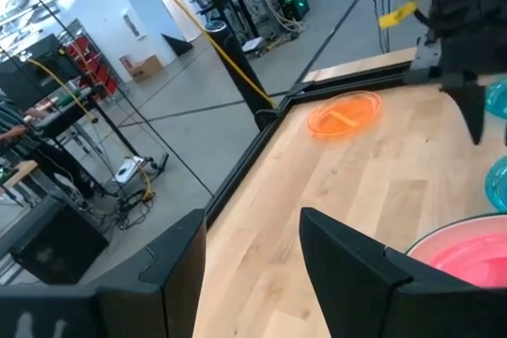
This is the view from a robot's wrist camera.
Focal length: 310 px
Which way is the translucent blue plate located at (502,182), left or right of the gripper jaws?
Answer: I'd say right.
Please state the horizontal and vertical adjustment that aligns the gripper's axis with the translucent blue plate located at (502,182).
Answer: It's 33.9 centimeters to the right and 8.5 centimeters down.
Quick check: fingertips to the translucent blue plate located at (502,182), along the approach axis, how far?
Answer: 25.4 centimeters.
